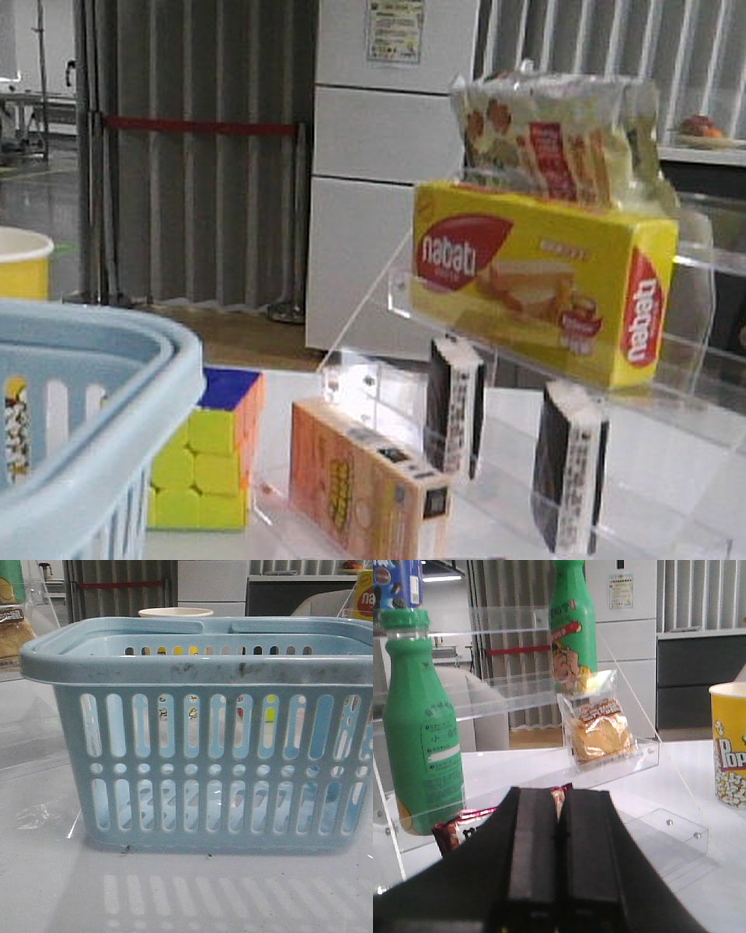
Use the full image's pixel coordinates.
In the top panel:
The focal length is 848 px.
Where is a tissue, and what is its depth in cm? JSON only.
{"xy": [454, 407], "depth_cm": 49.9}
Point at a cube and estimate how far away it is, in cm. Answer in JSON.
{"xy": [204, 453], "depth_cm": 56.3}
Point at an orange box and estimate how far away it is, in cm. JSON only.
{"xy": [357, 493], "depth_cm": 53.1}
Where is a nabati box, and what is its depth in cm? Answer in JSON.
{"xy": [537, 279], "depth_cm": 50.3}
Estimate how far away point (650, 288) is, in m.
0.462
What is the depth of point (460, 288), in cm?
56.4
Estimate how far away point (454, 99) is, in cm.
59.0
